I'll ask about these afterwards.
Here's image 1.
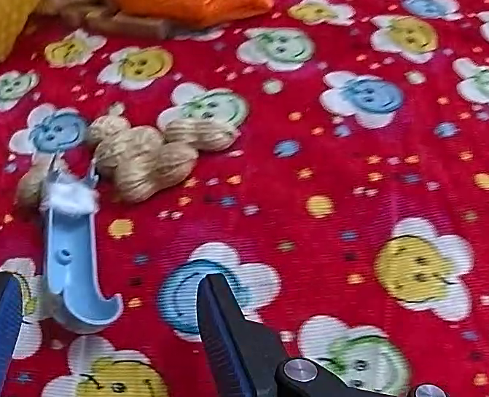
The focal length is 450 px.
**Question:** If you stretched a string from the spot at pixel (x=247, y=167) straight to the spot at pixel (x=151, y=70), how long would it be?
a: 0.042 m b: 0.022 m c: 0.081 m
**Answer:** c

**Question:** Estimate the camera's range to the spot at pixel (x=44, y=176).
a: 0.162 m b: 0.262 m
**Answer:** a

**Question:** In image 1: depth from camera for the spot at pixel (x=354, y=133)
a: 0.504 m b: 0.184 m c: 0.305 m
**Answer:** b

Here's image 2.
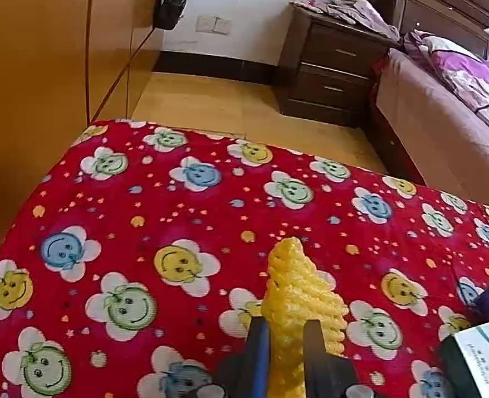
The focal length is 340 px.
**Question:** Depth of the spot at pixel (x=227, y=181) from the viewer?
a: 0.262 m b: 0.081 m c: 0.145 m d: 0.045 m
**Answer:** a

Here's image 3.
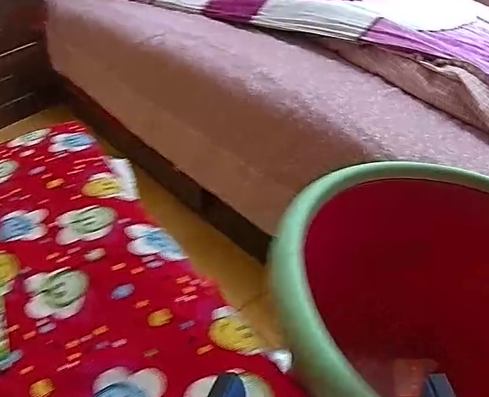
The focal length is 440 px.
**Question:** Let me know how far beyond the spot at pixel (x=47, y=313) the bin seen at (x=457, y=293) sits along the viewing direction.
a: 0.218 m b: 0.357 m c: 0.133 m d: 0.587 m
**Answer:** c

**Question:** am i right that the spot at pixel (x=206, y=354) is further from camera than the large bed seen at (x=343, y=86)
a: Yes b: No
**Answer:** b

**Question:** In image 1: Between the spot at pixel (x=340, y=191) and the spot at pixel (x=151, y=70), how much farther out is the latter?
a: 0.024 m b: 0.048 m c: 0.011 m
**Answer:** b

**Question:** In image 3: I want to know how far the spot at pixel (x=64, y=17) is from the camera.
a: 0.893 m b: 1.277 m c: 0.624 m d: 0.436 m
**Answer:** b

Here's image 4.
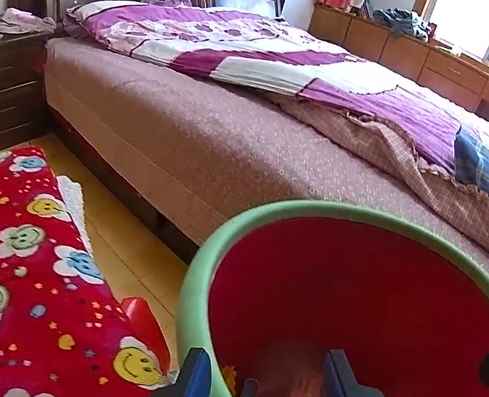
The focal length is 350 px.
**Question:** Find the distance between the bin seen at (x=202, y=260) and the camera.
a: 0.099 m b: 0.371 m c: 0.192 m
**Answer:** c

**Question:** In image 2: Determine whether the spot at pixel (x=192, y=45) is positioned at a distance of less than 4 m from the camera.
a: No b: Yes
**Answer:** b

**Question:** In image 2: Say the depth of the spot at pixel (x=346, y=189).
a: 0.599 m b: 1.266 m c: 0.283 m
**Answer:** c

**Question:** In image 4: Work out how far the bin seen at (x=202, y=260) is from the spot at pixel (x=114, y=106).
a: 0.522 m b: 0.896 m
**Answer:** b

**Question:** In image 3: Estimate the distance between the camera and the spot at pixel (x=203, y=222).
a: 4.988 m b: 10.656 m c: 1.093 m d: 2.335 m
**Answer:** c

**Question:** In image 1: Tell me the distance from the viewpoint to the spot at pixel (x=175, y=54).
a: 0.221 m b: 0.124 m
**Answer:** a

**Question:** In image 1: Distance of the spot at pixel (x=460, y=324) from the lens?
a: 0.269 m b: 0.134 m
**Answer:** b

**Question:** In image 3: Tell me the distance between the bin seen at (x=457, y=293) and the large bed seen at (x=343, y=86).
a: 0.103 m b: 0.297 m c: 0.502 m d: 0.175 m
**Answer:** c

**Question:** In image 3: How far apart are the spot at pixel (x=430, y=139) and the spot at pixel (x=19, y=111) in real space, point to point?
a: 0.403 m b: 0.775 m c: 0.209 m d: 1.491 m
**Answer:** d

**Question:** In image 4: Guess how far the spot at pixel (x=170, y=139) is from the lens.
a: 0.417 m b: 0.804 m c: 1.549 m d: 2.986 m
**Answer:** b

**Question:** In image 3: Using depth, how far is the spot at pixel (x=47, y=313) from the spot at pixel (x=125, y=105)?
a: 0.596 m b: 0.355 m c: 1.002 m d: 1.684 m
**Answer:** c

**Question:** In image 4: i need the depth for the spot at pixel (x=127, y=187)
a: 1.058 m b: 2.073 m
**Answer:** a

